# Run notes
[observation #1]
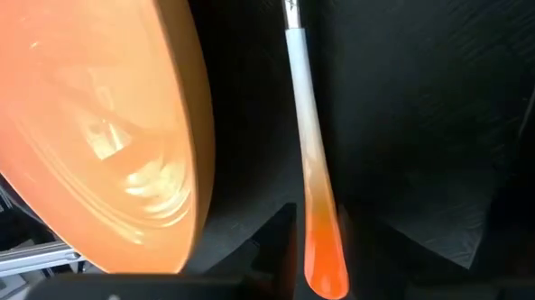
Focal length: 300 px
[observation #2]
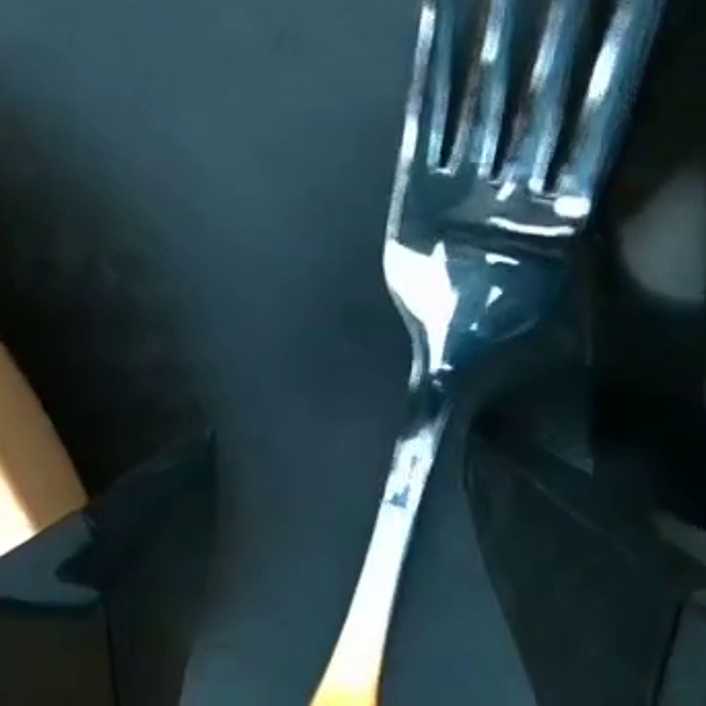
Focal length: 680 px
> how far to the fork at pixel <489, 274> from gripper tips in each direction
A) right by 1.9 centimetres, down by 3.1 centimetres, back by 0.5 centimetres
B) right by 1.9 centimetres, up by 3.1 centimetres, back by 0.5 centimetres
B)
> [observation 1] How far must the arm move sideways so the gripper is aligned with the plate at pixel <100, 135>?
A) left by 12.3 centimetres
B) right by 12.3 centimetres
A)
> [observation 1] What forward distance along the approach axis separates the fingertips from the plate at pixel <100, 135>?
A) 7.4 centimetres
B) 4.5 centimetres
A)
